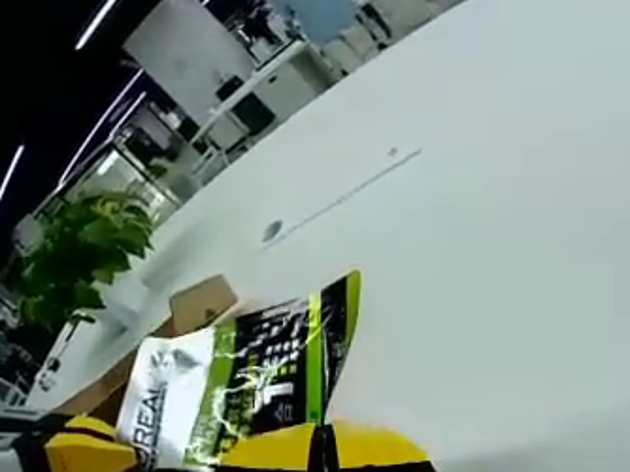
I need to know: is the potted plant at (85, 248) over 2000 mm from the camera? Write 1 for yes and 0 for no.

0

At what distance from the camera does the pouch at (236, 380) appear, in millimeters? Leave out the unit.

167

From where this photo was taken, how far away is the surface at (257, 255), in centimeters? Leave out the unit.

57.1

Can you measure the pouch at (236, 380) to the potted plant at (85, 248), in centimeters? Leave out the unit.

68.4

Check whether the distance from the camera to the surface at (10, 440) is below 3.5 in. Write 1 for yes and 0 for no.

0

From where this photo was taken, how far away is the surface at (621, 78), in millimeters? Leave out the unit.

286

